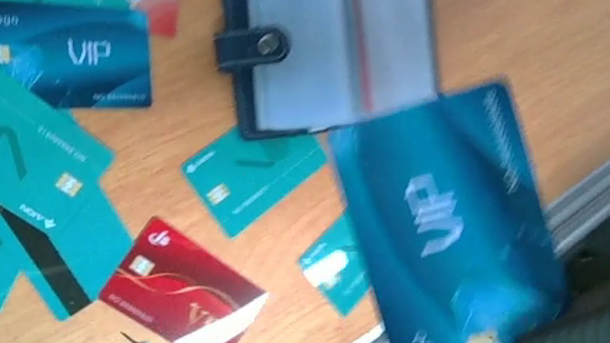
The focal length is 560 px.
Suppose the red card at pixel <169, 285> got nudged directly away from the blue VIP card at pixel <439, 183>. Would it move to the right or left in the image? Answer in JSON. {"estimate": "left"}
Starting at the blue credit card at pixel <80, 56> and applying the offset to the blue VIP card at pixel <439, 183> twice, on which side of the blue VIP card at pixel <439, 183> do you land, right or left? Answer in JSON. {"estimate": "right"}
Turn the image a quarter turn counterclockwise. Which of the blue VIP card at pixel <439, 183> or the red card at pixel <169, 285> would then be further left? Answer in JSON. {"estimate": "the blue VIP card"}
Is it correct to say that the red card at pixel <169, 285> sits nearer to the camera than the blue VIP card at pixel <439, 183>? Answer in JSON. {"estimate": "no"}
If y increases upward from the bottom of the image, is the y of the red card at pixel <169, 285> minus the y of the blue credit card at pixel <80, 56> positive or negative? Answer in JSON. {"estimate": "negative"}
